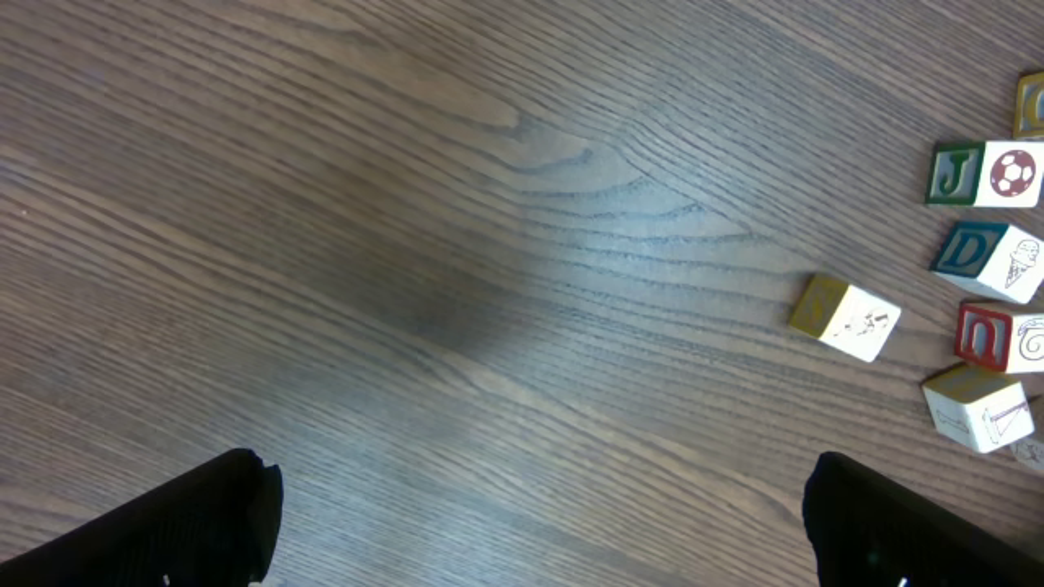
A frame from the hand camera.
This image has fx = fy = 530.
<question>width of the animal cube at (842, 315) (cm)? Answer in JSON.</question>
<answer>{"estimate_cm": 2.9}</answer>
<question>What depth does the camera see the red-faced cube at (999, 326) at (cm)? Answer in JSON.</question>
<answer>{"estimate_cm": 26.4}</answer>
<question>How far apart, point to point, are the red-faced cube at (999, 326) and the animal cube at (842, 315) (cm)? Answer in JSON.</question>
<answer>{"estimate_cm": 9.0}</answer>
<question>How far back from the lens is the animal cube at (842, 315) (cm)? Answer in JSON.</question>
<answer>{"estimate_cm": 25.0}</answer>
